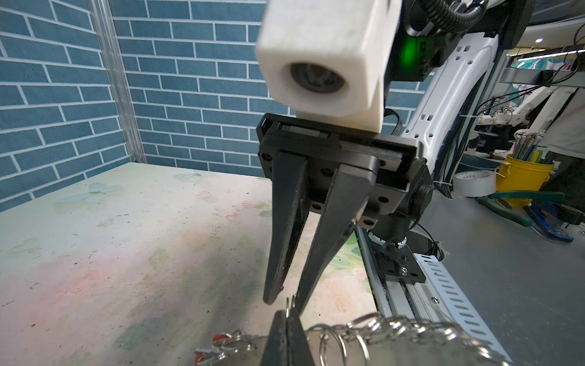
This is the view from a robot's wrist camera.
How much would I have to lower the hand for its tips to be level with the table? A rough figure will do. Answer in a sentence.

The tool tip's height over the table is 154 mm.

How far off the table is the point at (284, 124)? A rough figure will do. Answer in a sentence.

Relative to the table, the height of the point at (284, 124) is 223 mm.

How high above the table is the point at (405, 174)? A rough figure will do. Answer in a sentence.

The point at (405, 174) is 207 mm above the table.

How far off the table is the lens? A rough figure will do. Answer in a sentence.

The lens's height over the table is 242 mm.

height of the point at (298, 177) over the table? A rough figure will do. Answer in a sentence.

Measured up from the table, the point at (298, 177) is at 203 mm.

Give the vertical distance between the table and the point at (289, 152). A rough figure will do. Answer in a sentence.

Relative to the table, the height of the point at (289, 152) is 212 mm.

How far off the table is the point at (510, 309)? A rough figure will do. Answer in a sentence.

Relative to the table, the height of the point at (510, 309) is 0 mm.

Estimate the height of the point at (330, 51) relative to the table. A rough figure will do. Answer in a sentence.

Relative to the table, the height of the point at (330, 51) is 249 mm.

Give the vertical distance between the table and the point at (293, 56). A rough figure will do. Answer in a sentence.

Relative to the table, the height of the point at (293, 56) is 248 mm.

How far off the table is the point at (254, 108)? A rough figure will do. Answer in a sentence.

The point at (254, 108) is 177 mm above the table.

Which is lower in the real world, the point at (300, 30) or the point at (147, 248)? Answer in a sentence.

The one that's lower is the point at (147, 248).

